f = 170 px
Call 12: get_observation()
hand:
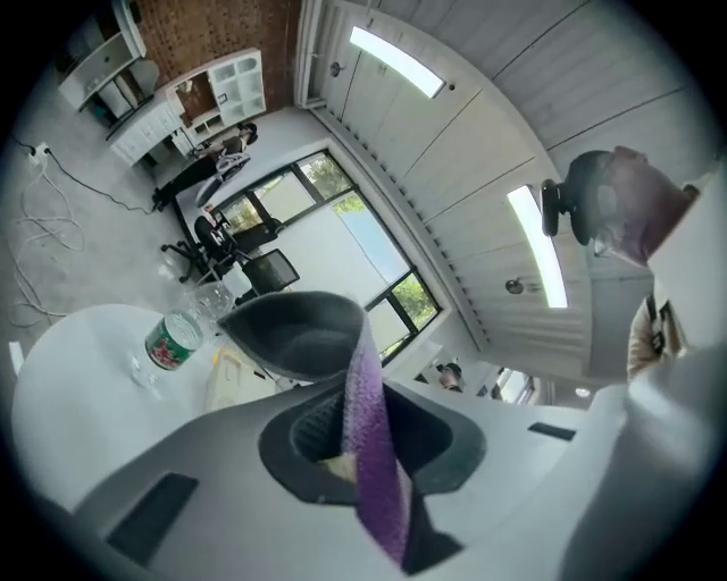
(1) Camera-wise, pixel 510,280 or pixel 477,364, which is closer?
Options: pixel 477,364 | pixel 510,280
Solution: pixel 510,280
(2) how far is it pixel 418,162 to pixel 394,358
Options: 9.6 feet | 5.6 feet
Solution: 9.6 feet
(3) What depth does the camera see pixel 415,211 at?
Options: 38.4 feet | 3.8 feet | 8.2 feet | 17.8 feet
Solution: 8.2 feet
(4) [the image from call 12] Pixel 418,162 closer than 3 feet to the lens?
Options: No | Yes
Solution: No
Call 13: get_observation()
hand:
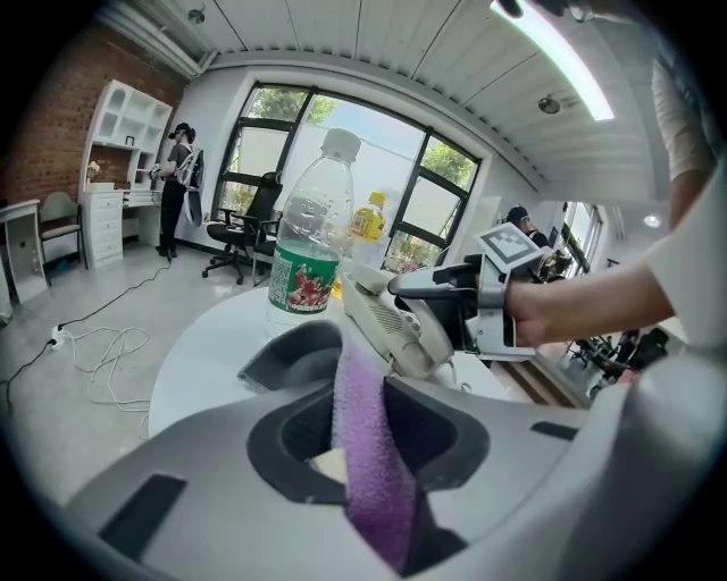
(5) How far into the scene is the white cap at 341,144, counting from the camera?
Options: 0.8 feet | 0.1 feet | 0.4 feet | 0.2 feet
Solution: 0.4 feet
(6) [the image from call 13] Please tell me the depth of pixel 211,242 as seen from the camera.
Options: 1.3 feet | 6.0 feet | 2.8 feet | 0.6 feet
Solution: 6.0 feet
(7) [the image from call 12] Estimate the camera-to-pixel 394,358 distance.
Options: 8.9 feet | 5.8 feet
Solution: 8.9 feet
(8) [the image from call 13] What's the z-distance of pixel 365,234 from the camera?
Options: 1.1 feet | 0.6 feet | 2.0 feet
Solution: 1.1 feet
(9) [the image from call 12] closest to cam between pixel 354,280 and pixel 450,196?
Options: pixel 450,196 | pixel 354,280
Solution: pixel 450,196
